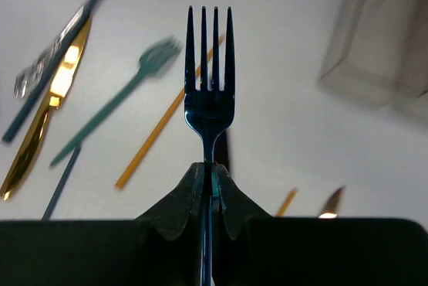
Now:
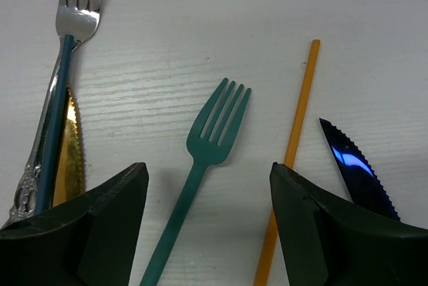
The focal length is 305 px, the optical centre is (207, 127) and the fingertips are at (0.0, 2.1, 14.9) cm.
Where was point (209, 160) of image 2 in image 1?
[148, 70]
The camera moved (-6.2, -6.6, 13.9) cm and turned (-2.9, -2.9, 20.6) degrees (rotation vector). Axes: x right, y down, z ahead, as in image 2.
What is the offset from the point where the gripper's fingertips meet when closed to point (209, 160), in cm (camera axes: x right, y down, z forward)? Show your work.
In image 1: (148, 70)
Lens distortion: small
With the camera's turn undone = (148, 70) rotated by (2.9, 2.9, -20.6) degrees = (144, 77)
Parallax in y = 77 − 160 = -83 px
Pixels from centre = 77 − 127 = -50 px
Depth = (focal length × move down − pixels from centre × move ahead) ÷ parallax = (305 × (-6.6) − (-50) × 13.9) ÷ (-83) = (-2013 − (-695)) ÷ (-83) = -1318 ÷ (-83) = 15.9 cm
Right of the camera = (x − centre x) × depth ÷ focal length = (209 − 207) × 15.9 ÷ 305 = 0.1 cm
Down from the camera = (y − centre y) × depth ÷ focal length = (160 − 127) × 15.9 ÷ 305 = 1.7 cm
Offset = (right, down, depth) − fingertips = (0.1, 1.7, 15.9) − (0.0, 2.1, 14.9) = (0.1, -0.4, 1.0) cm
Between the fingers? maybe
